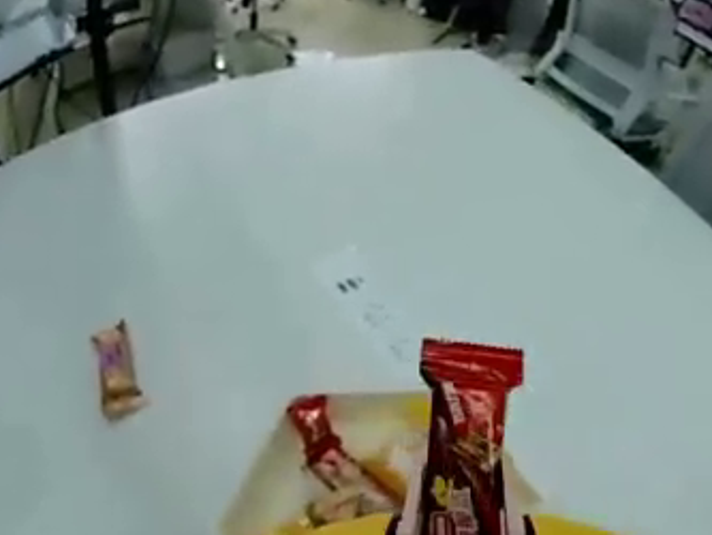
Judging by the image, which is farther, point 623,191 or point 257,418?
point 623,191

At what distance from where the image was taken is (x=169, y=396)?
1.119 feet

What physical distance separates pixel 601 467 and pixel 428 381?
27.4 cm

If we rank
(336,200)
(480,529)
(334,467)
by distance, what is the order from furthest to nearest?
(336,200) > (334,467) > (480,529)

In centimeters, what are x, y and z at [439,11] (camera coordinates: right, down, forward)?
(35.4, -132.2, 204.0)

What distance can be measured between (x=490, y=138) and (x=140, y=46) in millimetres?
3024

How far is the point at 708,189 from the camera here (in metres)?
0.658

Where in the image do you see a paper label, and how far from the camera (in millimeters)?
(347,283), 435 millimeters

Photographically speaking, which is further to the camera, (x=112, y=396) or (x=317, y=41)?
(x=317, y=41)

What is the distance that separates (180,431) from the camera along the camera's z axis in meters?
0.322

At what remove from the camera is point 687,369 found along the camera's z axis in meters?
0.389

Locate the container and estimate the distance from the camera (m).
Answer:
(266, 516), 0.281 m

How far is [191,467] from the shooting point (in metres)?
0.304

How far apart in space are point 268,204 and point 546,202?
1.162 feet

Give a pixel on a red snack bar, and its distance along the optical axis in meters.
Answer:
(465, 467), 0.127 meters

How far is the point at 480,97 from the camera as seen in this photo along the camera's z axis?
755mm

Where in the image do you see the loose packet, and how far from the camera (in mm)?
[112,371], 332 mm

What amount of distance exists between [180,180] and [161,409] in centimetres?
29.4

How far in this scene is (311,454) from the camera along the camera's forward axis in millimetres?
303

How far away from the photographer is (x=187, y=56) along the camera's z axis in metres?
2.306

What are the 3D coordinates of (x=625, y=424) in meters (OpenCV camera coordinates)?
(0.243, 0.145, 0.344)
